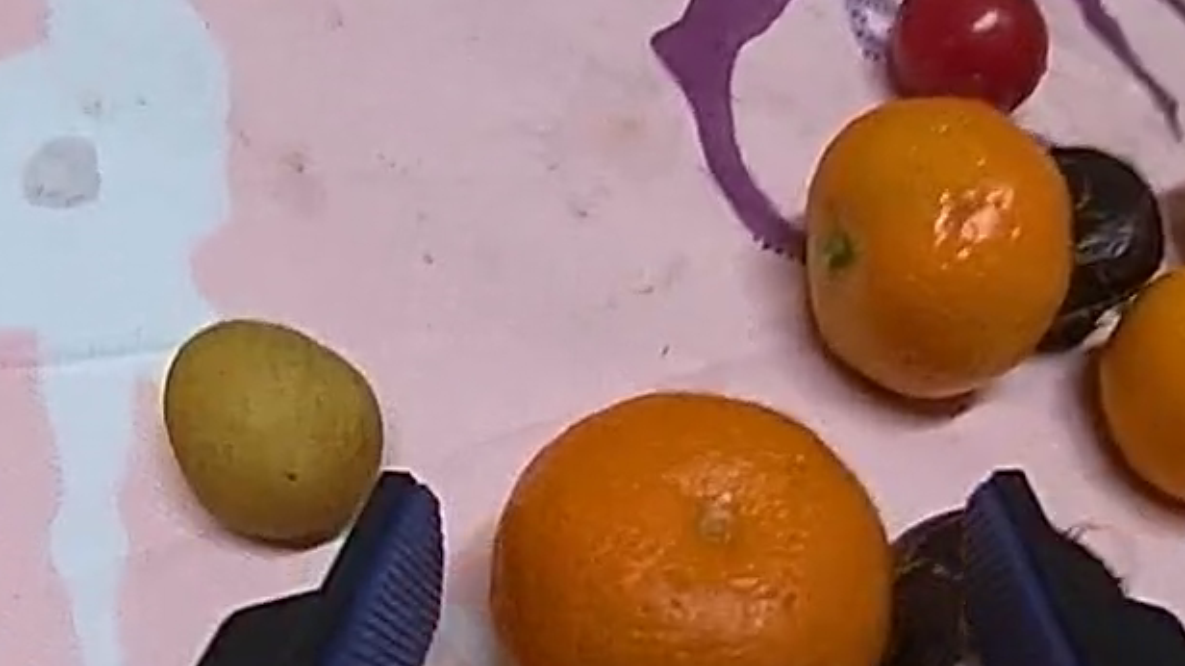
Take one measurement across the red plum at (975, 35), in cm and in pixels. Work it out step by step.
Actual size ~ 3.0 cm
Edges: (894, 23), (1050, 47)
Size in the image = sqrt((1050 - 894)**2 + (47 - 23)**2) = 158 px
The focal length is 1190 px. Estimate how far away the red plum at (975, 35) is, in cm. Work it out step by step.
Depth = focal length * actual size / size in the image = 1190 * 3.0 / 158 = 22.6 cm
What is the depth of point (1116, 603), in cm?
9.2
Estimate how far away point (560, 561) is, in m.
0.12
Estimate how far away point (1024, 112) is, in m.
0.23
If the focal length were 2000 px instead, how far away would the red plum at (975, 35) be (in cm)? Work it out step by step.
Depth = focal length * actual size / size in the image = 2000 * 3.0 / 158 = 38.0 cm
